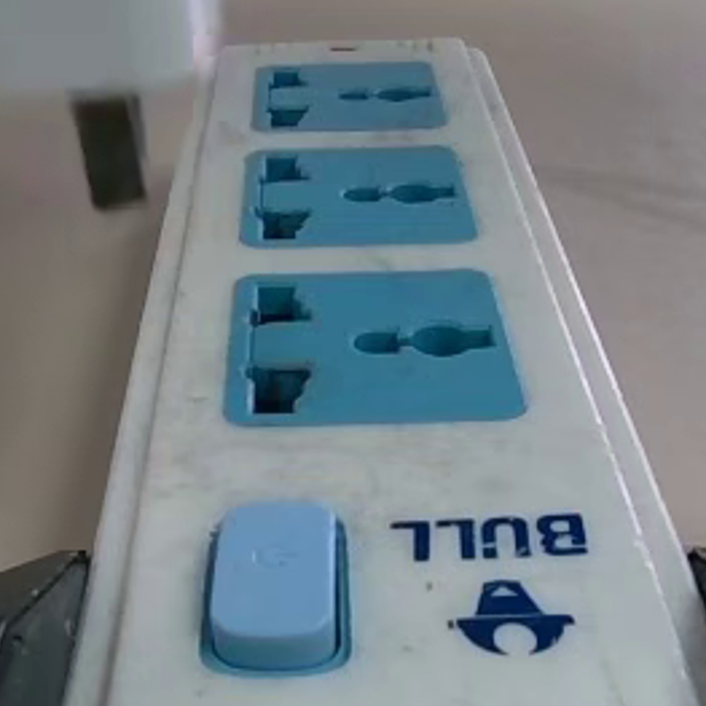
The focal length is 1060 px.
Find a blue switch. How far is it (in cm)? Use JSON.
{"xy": [275, 586], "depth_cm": 9.1}
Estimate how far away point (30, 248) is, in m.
0.202
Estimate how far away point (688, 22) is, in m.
0.312
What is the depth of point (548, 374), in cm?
12.1
